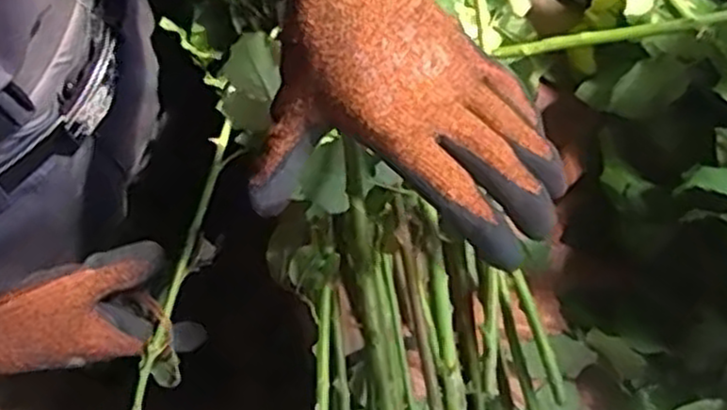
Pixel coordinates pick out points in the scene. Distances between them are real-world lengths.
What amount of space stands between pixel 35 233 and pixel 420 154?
0.288 meters

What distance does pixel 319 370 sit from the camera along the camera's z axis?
478 mm

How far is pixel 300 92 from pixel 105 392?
88.1cm

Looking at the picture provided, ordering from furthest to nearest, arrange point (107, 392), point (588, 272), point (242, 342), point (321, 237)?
point (242, 342)
point (107, 392)
point (588, 272)
point (321, 237)

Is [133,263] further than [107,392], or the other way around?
[107,392]

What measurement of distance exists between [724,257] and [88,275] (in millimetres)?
415

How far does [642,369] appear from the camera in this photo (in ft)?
1.712

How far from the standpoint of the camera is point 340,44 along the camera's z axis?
0.328m

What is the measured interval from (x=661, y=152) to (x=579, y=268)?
4.16 inches

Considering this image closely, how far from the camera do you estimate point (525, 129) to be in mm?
383

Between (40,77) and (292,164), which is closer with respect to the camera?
(292,164)

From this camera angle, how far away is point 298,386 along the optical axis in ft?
4.037

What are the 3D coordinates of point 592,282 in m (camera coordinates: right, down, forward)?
(0.172, 0.059, 0.583)

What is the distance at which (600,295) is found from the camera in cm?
57.4

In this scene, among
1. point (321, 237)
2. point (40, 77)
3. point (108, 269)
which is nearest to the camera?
point (40, 77)

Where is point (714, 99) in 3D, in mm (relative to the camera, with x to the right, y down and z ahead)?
(229, -69, 519)

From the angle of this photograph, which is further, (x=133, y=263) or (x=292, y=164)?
(x=133, y=263)

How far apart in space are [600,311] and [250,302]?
2.626 feet

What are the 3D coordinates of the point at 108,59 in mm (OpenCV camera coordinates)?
(-158, -90, 455)

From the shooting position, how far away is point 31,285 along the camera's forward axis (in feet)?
1.451

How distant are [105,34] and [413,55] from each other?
218mm

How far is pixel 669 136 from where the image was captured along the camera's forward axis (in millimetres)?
543

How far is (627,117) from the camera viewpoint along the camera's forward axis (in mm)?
562
